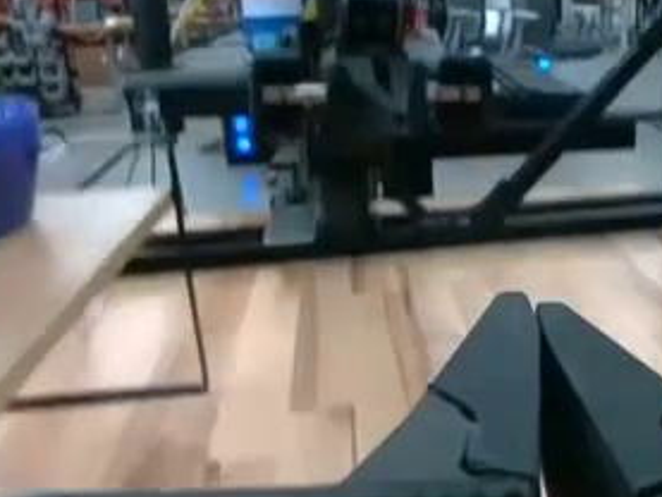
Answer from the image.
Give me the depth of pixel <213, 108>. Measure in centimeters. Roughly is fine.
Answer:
about 105 centimetres
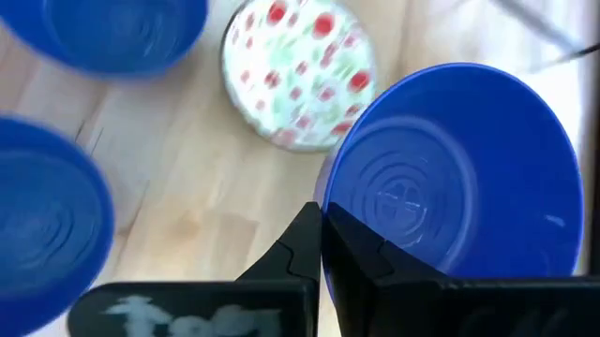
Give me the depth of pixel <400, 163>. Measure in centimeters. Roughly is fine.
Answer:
about 15 centimetres
